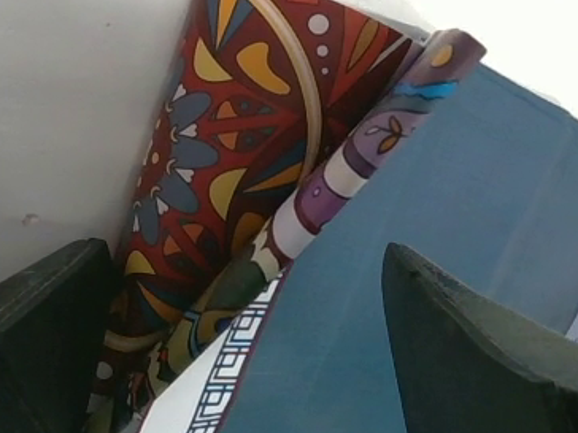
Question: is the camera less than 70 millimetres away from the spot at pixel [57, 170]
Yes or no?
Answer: no

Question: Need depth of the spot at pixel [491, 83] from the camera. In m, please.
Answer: about 0.213 metres

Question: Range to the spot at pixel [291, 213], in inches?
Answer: about 4.9 inches

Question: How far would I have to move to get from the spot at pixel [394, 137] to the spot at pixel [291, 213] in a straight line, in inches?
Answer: about 1.0 inches

